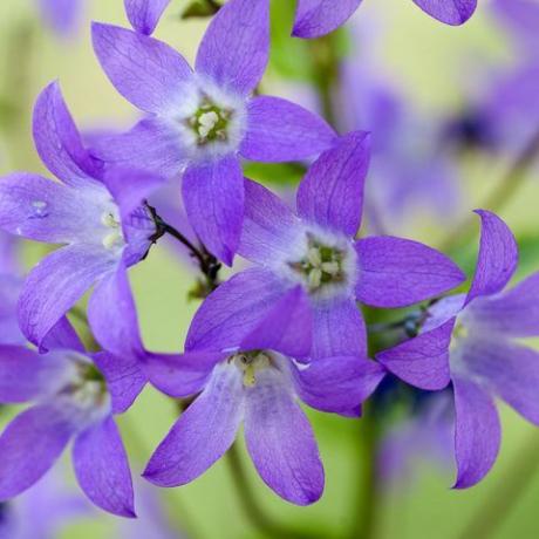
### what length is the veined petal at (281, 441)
around 1.7 cm

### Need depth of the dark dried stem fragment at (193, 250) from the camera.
around 21.1 cm

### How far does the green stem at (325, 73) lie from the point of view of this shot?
around 25.9 cm

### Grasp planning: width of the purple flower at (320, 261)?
around 3.0 cm

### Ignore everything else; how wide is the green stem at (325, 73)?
around 0.4 cm

